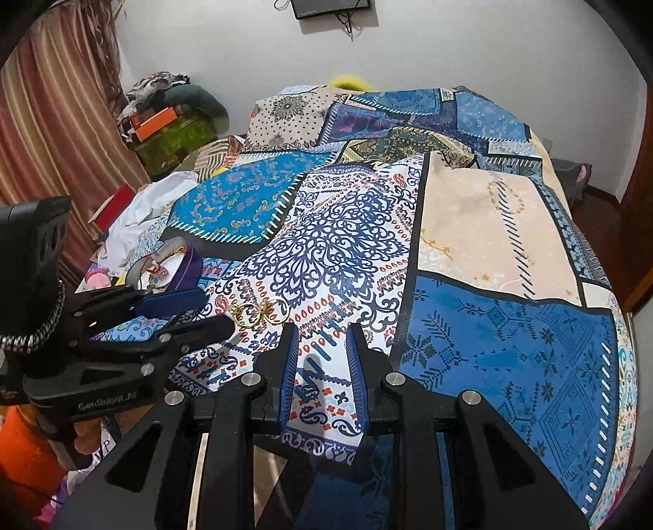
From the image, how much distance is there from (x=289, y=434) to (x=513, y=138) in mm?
663

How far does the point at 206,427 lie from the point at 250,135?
0.703 metres

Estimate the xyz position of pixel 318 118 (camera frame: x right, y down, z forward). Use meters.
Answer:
(0.000, -0.386, 0.558)

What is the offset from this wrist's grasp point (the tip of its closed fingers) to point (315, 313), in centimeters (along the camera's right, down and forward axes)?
(-0.3, -0.8, 3.4)

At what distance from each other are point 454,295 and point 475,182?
17.4cm

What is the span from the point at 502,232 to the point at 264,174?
35.1 centimetres

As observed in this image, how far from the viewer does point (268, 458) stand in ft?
0.300

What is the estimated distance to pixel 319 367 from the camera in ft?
0.453

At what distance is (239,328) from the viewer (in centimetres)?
17.1

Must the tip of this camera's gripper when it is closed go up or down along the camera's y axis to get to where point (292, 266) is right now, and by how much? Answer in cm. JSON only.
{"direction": "up", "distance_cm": 3.9}

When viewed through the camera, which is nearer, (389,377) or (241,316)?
(389,377)

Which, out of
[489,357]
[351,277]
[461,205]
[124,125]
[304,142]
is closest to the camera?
[489,357]

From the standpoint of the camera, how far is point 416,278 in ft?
0.535

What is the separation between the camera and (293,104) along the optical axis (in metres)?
0.560

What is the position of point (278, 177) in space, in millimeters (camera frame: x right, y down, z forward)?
(-59, -139, 359)

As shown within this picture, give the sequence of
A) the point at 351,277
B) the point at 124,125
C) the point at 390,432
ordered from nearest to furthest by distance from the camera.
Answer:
the point at 390,432
the point at 351,277
the point at 124,125

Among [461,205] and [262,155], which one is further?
[262,155]

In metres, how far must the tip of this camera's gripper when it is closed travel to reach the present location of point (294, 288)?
0.056

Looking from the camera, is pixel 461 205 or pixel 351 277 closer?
pixel 351 277

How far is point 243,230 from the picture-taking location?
30.6 centimetres

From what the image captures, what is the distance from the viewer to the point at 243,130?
61.87 inches

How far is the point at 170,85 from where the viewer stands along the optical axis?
1.108 m

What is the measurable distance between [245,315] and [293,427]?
94 millimetres

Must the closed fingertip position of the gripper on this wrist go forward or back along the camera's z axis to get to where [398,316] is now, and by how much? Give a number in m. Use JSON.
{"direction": "forward", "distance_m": 0.019}

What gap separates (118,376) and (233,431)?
0.239 ft

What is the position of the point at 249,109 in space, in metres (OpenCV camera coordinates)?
(-0.466, -1.091, 1.422)

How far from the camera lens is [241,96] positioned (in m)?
1.340
